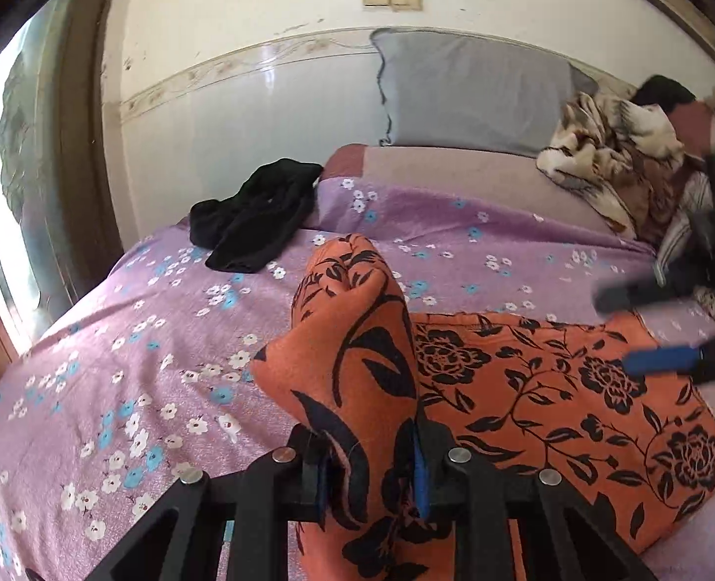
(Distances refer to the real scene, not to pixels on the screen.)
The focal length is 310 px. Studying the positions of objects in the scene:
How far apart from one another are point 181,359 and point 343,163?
520 mm

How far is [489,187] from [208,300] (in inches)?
22.00

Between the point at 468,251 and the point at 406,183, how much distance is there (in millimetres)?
180

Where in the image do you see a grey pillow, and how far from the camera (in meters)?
(468, 103), 0.610 meters

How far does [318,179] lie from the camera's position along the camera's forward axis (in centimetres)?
64.5

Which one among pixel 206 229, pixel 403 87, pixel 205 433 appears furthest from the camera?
pixel 403 87

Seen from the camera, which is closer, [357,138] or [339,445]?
[339,445]

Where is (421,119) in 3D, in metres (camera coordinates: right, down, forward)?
(0.148, -0.415, 0.636)

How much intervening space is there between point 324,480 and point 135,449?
0.23 metres

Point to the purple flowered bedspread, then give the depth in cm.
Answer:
(136, 336), 34.0 cm

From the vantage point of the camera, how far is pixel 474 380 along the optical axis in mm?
233

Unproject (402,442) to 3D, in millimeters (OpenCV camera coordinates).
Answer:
(13, 46, 83)

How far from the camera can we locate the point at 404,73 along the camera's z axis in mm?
604

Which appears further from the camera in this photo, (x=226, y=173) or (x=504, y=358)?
(x=226, y=173)

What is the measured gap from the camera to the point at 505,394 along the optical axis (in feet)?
0.71

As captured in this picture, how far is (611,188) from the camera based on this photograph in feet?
1.74

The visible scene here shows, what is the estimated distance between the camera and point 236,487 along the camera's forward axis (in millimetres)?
67

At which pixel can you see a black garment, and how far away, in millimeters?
(255,217), 540 millimeters

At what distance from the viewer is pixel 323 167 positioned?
66.6 centimetres

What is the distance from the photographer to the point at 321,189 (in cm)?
61.9
